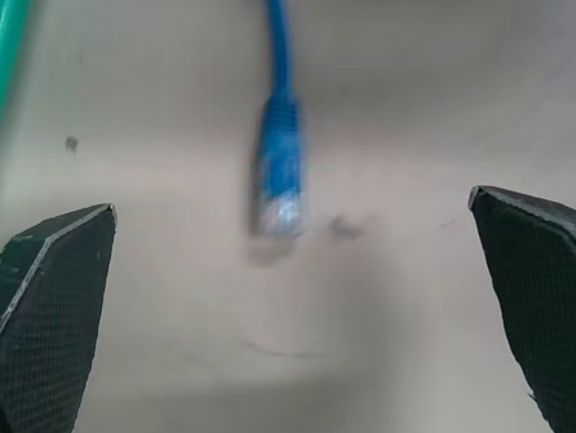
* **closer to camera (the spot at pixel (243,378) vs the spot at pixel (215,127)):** The spot at pixel (243,378).
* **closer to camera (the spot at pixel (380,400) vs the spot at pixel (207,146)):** The spot at pixel (380,400).
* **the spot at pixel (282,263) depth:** 129 mm.
